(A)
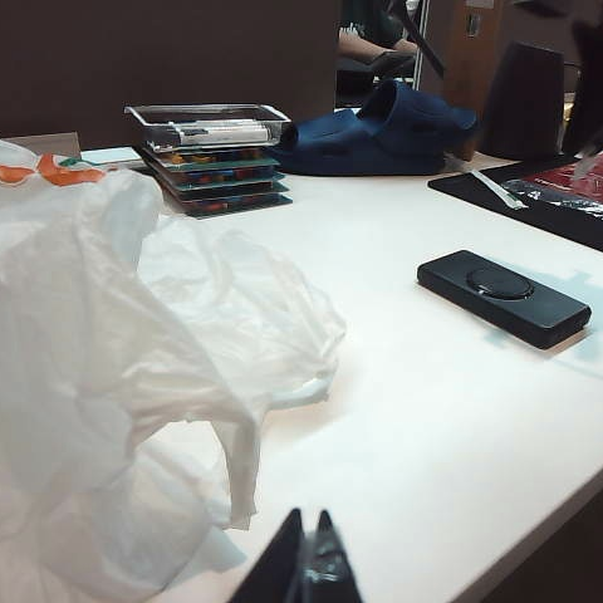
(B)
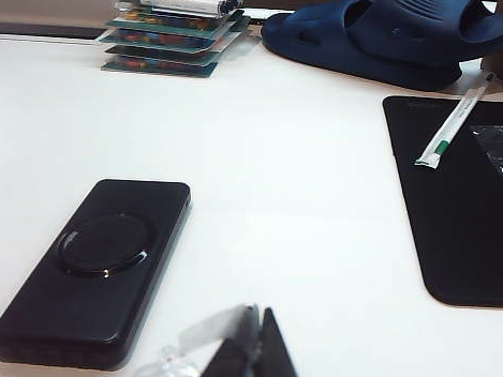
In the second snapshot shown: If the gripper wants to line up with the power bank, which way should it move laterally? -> left
